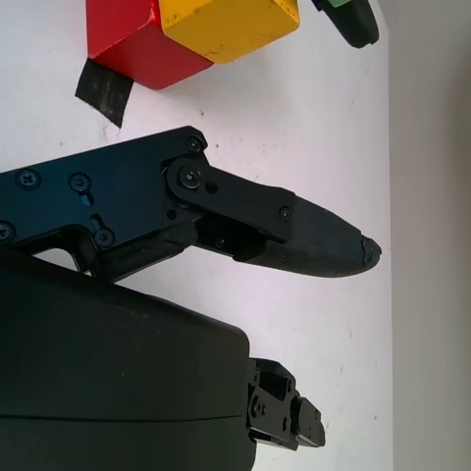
To grasp the black tape at pixel (101,90), the gripper must open about 29mm.
From where the picture was taken, the red block at pixel (124,39) is about 179mm away.
Depth-wise, of the yellow block at pixel (228,26) and the black tape at pixel (101,90), the nearer is the yellow block.
